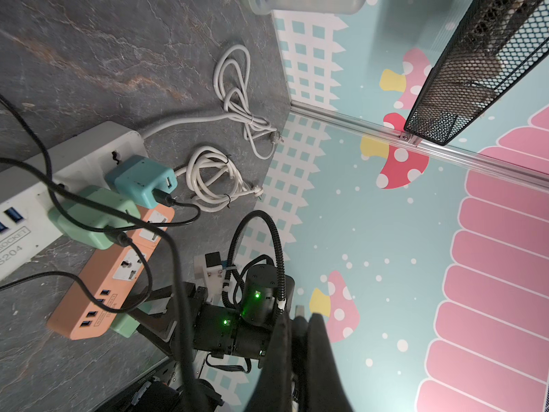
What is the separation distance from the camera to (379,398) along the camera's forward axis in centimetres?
63.9

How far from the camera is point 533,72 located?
0.397 meters

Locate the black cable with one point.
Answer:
(179,285)

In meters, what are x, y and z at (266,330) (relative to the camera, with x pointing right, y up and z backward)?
(-0.009, -0.149, -0.303)

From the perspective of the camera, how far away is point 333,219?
0.757 meters

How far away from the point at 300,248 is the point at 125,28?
0.647m

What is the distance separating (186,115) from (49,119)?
0.535 ft

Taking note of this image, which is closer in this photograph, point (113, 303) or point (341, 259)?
point (113, 303)

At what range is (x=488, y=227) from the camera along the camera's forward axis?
0.651m

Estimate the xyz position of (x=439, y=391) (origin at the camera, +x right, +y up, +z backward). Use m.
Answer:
(0.462, -0.486, -0.610)

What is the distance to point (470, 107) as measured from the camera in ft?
1.015

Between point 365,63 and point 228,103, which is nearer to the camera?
point 228,103

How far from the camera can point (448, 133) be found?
0.380 metres

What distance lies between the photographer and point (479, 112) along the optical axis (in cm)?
30.4

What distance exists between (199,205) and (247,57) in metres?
0.267

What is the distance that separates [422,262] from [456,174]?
0.988 feet

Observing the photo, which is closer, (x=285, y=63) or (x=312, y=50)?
(x=312, y=50)

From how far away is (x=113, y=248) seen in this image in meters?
0.287
